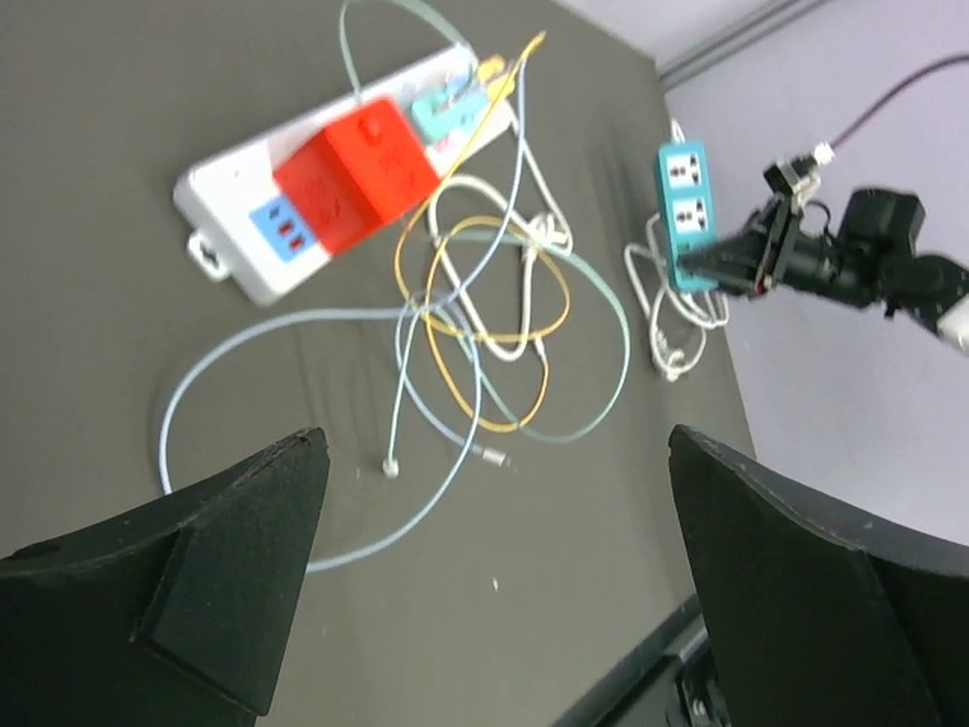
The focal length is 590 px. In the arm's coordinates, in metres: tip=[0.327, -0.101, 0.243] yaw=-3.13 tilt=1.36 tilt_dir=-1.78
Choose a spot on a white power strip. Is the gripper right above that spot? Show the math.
White power strip: at (217, 196)
Where the gripper would land: (192, 522)
Error right in the image ≈ -0.031 m (measured parallel to the ground, though from here the point appears right of the landing spot)
Error up in the image ≈ 0.162 m
Image right, in the arm's axes = (cos(yaw), sin(yaw)) = (cos(-3.13), sin(-3.13)) = (-1.000, -0.012)
Image up, in the arm's axes = (-sin(yaw), cos(yaw)) = (0.012, -1.000)
Move = error right × image right + error up × image up = -0.031 × (-1.000, -0.012) + 0.162 × (0.012, -1.000) = (0.033, -0.162) m
Target = tip + move = (0.327, -0.101) + (0.033, -0.162) = (0.360, -0.263) m
Distance to move = √(0.033² + (-0.162)²) = 0.165 m
Lined up (within 0.02 m)? 0.165 ≥ 0.02, so no
